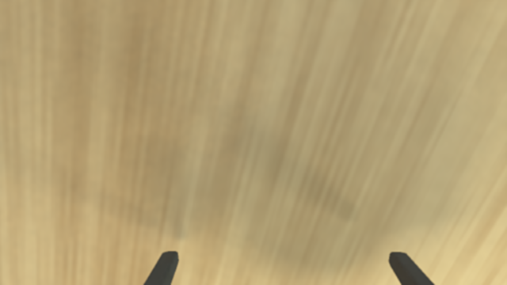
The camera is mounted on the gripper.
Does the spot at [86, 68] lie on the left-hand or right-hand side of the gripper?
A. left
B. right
A.
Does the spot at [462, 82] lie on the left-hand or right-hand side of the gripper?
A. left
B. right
B.
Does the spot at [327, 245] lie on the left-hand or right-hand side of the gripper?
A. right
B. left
A.
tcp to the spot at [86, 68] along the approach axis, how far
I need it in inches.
0.4 in.
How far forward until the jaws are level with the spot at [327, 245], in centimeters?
1.4 cm.
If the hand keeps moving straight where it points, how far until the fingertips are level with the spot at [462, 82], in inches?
0.6 in.
